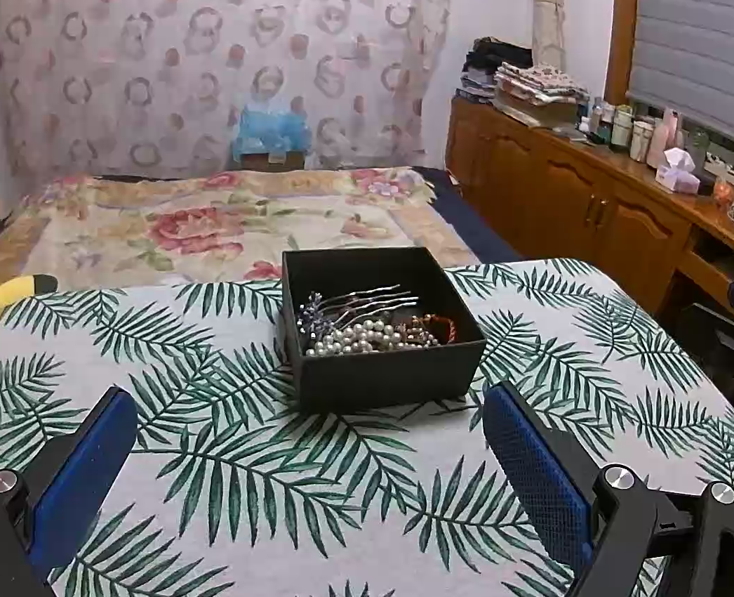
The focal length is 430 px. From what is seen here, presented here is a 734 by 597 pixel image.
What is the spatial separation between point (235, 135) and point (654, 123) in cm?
192.7

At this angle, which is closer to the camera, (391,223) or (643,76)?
(391,223)

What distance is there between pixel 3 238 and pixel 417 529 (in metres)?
1.188

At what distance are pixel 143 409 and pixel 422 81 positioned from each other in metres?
2.177

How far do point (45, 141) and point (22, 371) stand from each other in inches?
79.69

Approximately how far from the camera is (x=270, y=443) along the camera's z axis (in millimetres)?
264

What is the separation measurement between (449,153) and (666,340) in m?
2.085

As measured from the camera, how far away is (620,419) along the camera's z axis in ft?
1.005

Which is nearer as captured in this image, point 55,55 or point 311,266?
point 311,266

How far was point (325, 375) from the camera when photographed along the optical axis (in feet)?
0.867

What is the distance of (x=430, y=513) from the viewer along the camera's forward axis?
0.236m

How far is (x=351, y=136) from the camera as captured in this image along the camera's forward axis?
2094 mm

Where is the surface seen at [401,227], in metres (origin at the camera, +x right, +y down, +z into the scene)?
(0.099, -0.201, 1.219)

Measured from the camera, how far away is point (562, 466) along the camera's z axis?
0.261ft

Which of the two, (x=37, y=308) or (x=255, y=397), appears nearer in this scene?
(x=255, y=397)

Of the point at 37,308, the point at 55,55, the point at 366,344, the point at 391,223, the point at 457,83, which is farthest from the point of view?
the point at 457,83

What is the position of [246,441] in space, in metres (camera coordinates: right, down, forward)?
(-0.076, 0.094, 0.262)

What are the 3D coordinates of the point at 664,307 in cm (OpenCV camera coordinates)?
(97.3, 4.9, 115.9)

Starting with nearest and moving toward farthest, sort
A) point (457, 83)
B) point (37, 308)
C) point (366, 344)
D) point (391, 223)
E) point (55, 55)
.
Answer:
1. point (366, 344)
2. point (37, 308)
3. point (391, 223)
4. point (55, 55)
5. point (457, 83)

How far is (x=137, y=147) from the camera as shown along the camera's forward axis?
178.6cm

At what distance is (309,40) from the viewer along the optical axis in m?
1.789

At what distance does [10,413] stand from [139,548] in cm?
15.1

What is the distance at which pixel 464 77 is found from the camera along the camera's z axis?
82.19 inches
